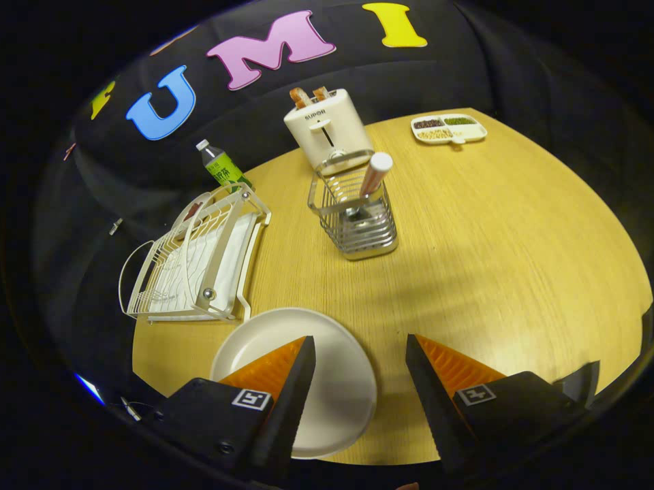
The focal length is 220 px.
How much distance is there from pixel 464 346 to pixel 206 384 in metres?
0.188

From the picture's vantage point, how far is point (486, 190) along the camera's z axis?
0.760ft

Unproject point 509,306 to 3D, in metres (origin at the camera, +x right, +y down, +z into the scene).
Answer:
(0.160, 0.063, 0.142)

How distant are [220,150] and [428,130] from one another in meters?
0.460

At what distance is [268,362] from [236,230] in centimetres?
35.5

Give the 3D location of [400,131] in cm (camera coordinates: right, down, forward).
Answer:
(15.5, -30.1, 43.0)

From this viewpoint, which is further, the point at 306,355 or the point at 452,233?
the point at 452,233

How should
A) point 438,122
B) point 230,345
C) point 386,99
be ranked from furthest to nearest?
point 386,99
point 438,122
point 230,345

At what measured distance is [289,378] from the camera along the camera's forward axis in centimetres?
8.9

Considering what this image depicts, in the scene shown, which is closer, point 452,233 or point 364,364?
point 364,364

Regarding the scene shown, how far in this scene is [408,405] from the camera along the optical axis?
131 millimetres

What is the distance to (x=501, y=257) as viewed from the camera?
6.85 inches

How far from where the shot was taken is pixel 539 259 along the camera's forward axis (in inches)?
5.85

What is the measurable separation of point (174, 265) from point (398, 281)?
1.720 feet

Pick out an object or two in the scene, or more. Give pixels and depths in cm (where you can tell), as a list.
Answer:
- round wooden table (497,259): 17.5 cm
- toaster (327,128): 32.0 cm
- wire basket (355,217)
- spoon (375,175)
- dish rack (195,263): 41.5 cm
- plate (334,382): 16.9 cm

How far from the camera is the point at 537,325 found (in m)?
0.115

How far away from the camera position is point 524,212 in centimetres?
18.6

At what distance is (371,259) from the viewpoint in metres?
0.247
